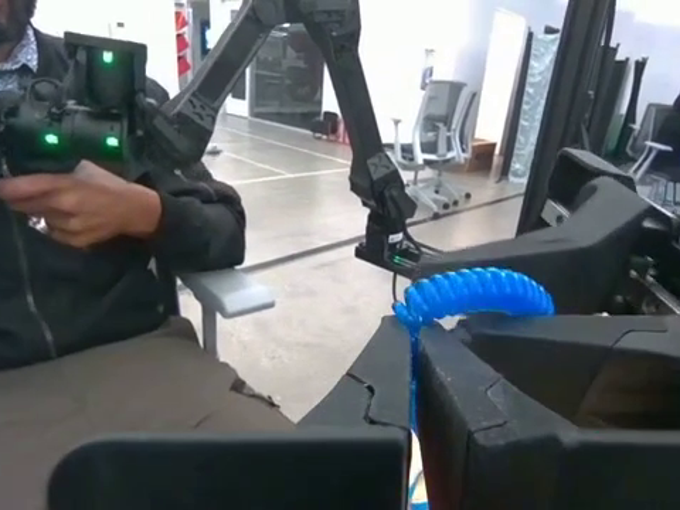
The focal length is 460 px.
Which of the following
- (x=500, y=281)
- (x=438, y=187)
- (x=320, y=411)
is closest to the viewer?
(x=320, y=411)

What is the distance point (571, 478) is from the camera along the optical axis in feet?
0.116

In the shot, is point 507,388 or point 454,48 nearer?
point 507,388

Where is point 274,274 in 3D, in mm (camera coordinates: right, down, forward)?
(-366, 108, 2629)

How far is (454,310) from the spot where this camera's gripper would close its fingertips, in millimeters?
12

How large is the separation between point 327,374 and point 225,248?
114.1cm

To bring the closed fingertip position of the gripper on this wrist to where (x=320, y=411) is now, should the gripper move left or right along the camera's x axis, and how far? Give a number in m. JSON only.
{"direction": "left", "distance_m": 0.021}

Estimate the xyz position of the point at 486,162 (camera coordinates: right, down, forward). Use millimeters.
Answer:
(1543, -974, 4723)

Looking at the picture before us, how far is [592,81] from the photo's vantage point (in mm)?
479

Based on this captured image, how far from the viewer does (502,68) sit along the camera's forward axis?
435.8 cm

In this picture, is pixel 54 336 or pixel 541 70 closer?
pixel 54 336

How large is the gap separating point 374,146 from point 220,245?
301 millimetres

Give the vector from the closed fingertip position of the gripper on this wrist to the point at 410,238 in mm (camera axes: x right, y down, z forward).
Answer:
(98, -46, 643)

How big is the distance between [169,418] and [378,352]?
63.9 centimetres

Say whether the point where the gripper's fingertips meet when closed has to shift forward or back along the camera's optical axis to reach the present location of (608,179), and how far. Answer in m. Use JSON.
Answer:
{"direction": "forward", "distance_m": 0.050}

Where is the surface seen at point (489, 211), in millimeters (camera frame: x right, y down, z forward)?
(1338, -386, 4015)

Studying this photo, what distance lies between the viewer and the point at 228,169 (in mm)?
4510

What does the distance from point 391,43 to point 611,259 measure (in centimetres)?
462.3

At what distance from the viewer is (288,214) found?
11.759ft

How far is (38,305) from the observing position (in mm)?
657

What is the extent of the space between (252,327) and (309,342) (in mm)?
277

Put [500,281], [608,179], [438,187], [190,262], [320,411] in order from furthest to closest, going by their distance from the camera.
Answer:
[438,187], [190,262], [608,179], [500,281], [320,411]

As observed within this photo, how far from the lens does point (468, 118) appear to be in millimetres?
3677

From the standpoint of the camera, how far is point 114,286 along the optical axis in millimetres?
714

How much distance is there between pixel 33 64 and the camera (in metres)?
0.662

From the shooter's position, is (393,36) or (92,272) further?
(393,36)

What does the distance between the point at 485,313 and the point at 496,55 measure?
4877mm
